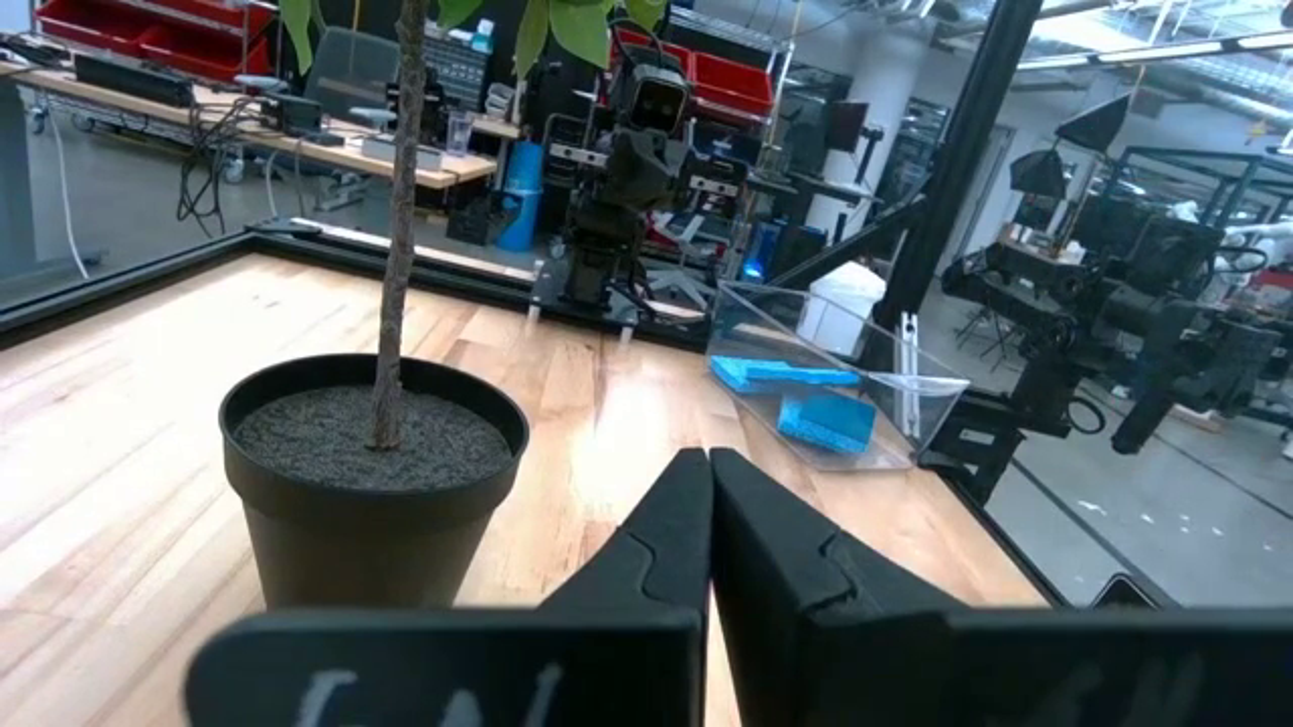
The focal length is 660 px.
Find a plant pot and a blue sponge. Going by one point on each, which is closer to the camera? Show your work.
Plant pot: pixel (356, 546), depth ≈ 23.5 cm
Blue sponge: pixel (829, 421), depth ≈ 60.4 cm
Compare the depths: 23.5 < 60.4
Closer: plant pot
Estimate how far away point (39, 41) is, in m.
2.042
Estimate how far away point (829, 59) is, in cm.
461.0
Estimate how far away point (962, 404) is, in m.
0.820
